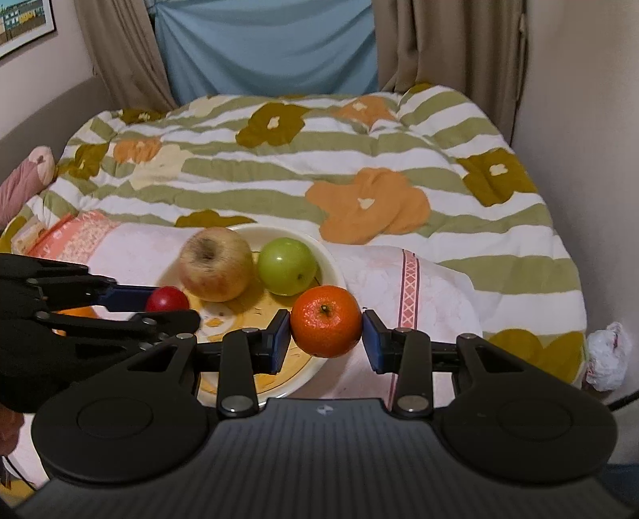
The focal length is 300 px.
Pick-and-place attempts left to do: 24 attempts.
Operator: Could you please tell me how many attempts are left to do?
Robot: 24 attempts are left.
Operator: Estimate the real-world distance between pixel x=304, y=215 and the mandarin seen at x=326, y=320.
Robot: I get 52.6 centimetres.
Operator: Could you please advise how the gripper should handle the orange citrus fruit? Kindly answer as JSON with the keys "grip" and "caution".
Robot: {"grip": "hold it gently from both sides around its middle", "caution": "avoid squeezing hard, as the fruit could bruise or slip out"}
Operator: Which is closest to the camera between the mandarin seen at x=326, y=320 and pixel x=304, y=215?
Robot: The mandarin seen at x=326, y=320, I think.
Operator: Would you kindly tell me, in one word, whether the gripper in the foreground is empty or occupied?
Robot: Occupied
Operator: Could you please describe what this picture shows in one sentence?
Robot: A black robotic gripper holds an orange citrus fruit above a plate with other fruit, in front of a bed with a striped, floral cover, while part of a second black gripper is visible on the left.
Operator: From the camera, how far is pixel x=395, y=308?
Robot: 27.3 centimetres or so.
